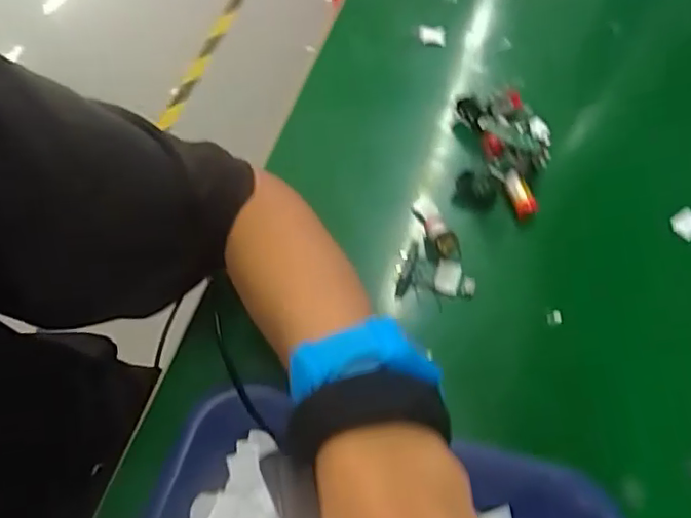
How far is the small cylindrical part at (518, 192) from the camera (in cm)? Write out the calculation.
Opposite edges: (508, 170), (530, 218)
Physical span ~ 3.8 cm
Span in pixels = sqrt((530 - 508)**2 + (218 - 170)**2) = 53 px
Focal length ~ 600 px
Depth = focal length * physical span / span in pixels = 600 * 3.8 / 53 = 43.0 cm
